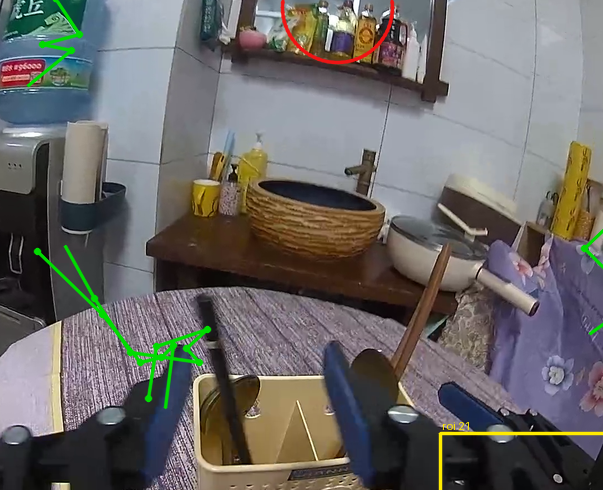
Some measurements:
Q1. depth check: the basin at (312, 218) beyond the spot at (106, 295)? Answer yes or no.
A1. No

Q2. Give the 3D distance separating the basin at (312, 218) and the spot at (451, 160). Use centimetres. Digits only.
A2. 69.0

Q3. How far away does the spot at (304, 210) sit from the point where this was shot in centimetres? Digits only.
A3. 76.6

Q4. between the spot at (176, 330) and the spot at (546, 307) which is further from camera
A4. spot at (546, 307)

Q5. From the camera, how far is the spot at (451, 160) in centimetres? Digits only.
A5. 113.8

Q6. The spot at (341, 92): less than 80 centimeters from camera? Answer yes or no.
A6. No

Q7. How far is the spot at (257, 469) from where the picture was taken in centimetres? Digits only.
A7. 13.9

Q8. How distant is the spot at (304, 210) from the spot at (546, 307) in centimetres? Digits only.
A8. 75.1

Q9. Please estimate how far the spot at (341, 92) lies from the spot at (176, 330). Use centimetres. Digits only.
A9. 94.8

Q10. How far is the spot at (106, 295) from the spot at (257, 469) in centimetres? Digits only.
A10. 95.2

